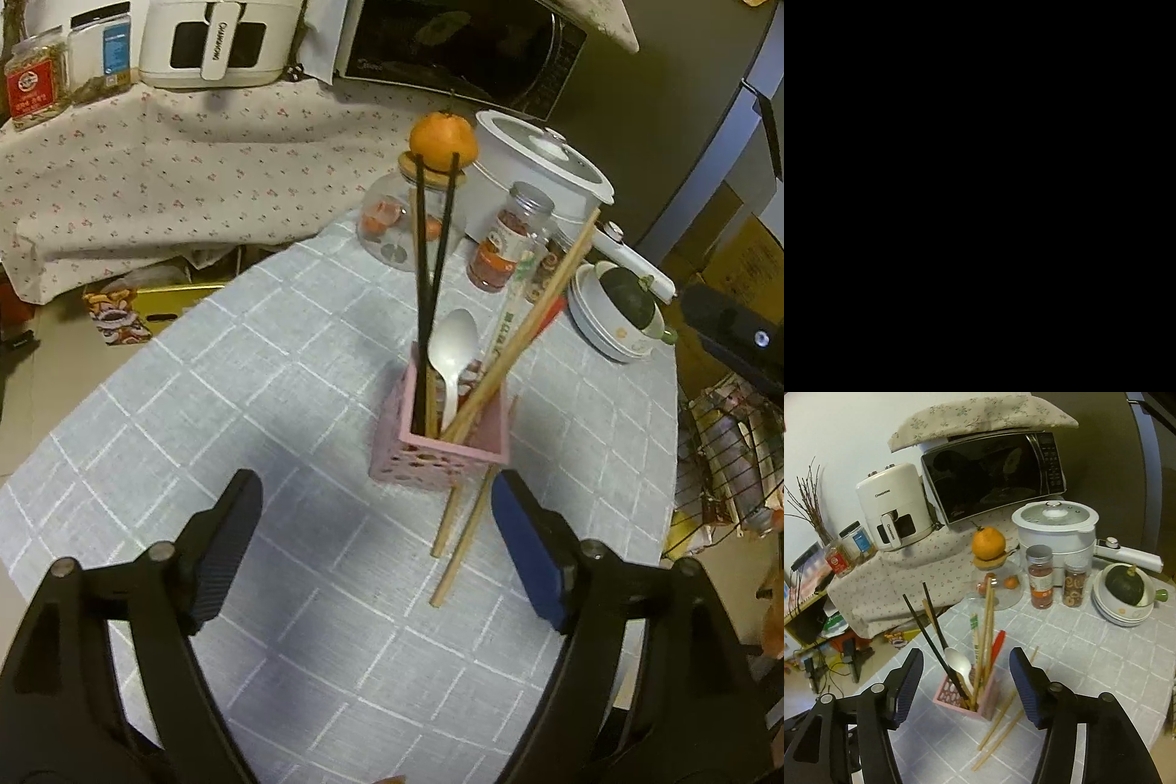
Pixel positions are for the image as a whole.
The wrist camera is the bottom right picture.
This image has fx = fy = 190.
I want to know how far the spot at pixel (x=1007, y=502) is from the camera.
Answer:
0.557 m
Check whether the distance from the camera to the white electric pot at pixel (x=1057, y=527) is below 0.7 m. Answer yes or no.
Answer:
yes
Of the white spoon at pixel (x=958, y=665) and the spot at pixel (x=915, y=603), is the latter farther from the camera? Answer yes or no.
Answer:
yes
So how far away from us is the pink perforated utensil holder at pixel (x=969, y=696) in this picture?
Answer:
0.262 m
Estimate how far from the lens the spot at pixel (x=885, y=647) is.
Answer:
0.815 m
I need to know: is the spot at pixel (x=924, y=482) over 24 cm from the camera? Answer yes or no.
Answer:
yes
